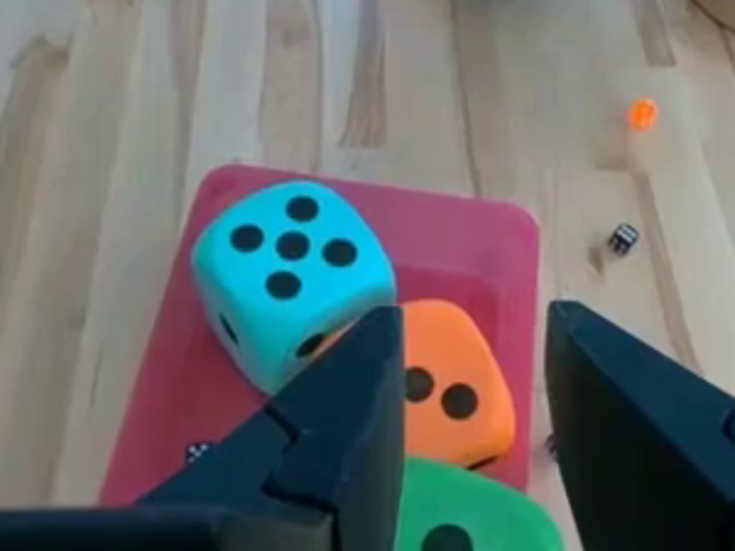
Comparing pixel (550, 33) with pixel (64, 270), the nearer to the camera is pixel (64, 270).
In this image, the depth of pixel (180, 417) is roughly 0.440 m.
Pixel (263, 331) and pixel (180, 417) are 0.092 m apart.
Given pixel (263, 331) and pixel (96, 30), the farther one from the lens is pixel (96, 30).
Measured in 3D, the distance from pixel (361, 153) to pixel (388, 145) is 0.019 m.
